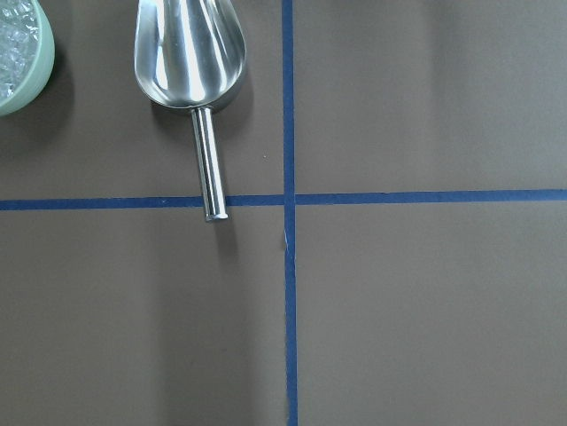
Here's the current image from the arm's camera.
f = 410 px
For the log: distance between the point at (337, 233) and the point at (534, 194)? Give it in mm.

183 mm

For the log: distance between the point at (377, 292) and the point at (147, 265)? Give it in mm.

216 mm

For the log: distance between the point at (124, 352) and the point at (227, 225)? Give it in mm.

154 mm

Please tell me the depth of the point at (337, 233) as seen from the camera. Give it in mm.

379 mm

